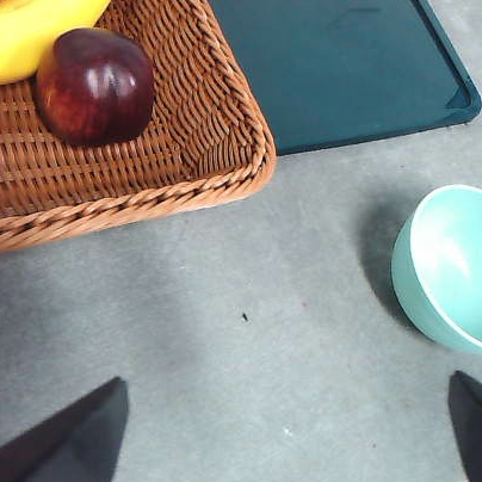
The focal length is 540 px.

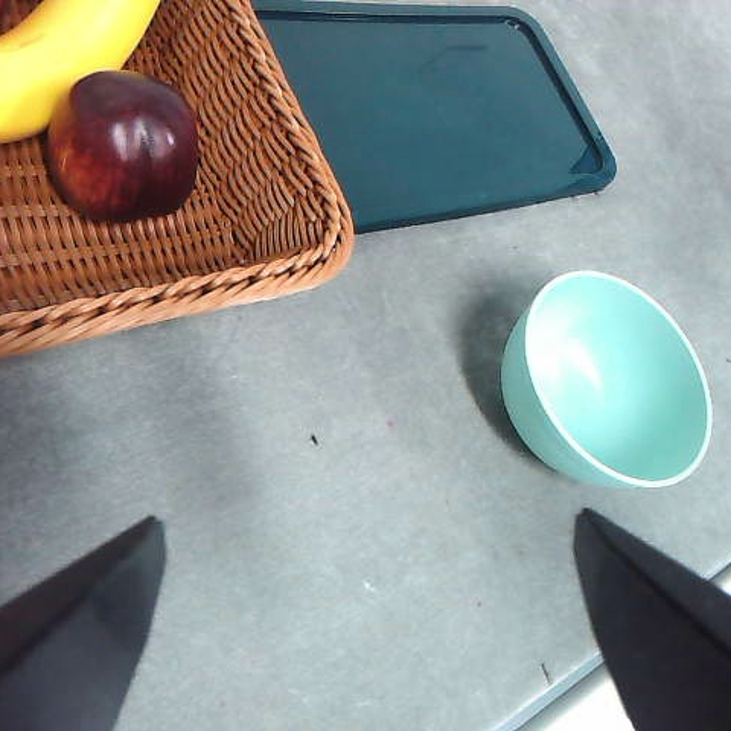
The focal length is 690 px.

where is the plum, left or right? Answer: Left.
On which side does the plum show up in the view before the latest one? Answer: Left.
